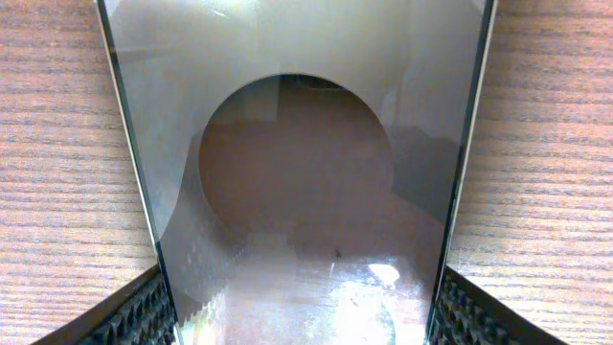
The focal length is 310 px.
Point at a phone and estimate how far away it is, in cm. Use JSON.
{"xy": [299, 101], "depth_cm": 6.8}
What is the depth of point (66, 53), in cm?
7.2
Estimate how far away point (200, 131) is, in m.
0.071
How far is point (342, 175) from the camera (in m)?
0.075
